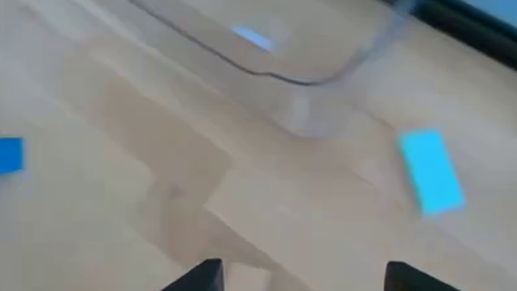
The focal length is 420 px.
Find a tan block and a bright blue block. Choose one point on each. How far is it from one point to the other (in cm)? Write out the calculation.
Tan block: at (246, 278), depth ≈ 32.4 cm
Bright blue block: at (441, 198), depth ≈ 32.0 cm
Offset in the image plane ≈ 16.3 cm
Depth offset = 32.4 - 32.0 = 0.4 cm
Total distance = sqrt(offset in the image plane^2 + depth offset^2) = sqrt(16.3^2 + 0.4^2) = 16.3 cm
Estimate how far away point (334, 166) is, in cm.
34.2
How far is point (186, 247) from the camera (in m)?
0.339
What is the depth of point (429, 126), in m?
0.342
